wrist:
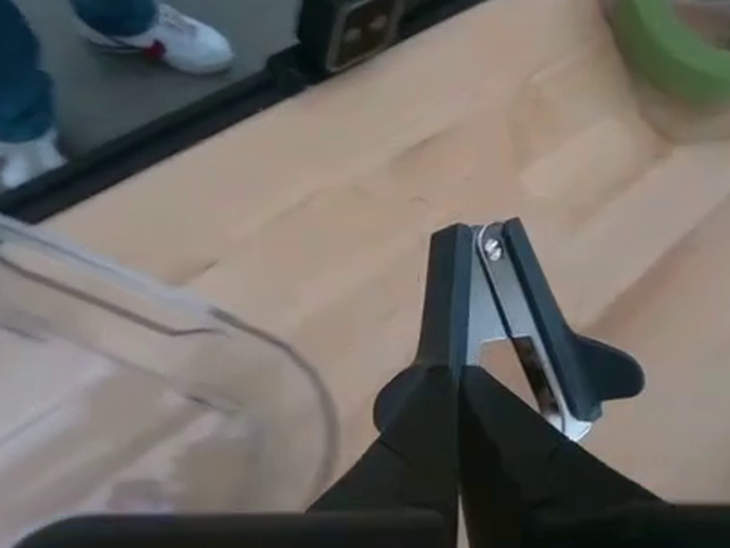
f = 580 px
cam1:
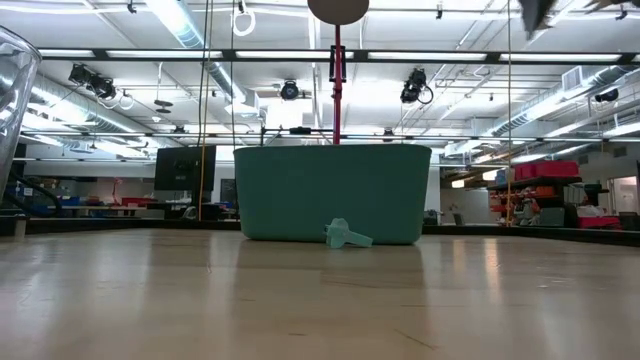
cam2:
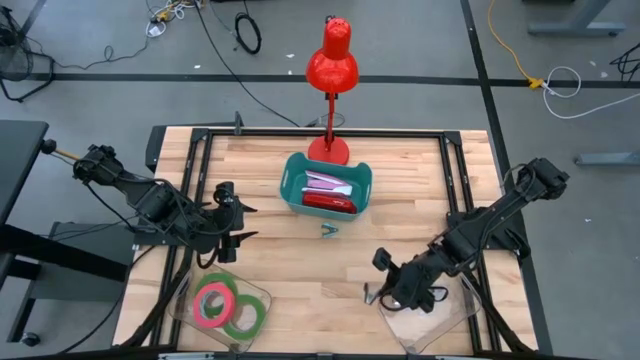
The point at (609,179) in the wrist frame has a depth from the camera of 352 mm.
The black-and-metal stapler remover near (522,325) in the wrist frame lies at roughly 129 mm from the camera.
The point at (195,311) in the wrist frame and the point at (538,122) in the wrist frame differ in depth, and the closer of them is the point at (195,311) in the wrist frame.
